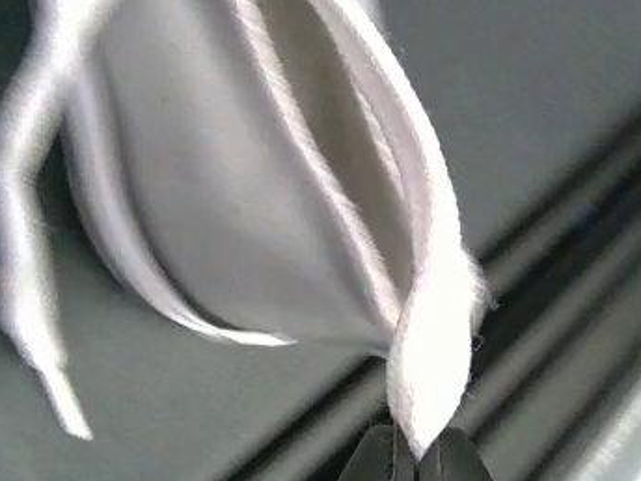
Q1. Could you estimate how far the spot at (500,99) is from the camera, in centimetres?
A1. 23.8 cm.

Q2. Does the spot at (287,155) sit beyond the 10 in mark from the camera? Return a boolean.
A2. False

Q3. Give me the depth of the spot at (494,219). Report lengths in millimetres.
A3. 238 mm.

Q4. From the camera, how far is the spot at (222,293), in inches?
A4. 5.6 in.

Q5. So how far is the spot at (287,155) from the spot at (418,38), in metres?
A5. 0.108 m.

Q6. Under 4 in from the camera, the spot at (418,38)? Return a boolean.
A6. False

